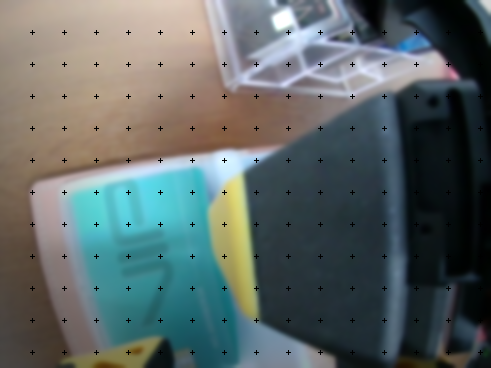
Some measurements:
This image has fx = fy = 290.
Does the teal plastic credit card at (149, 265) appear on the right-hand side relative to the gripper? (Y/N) N.
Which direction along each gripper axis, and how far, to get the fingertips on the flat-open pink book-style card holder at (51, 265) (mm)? Left by 87 mm, then up by 22 mm, then forward by 12 mm.
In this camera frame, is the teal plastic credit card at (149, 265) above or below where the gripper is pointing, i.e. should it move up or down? Up.
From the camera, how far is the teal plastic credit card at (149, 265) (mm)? Approx. 99 mm.
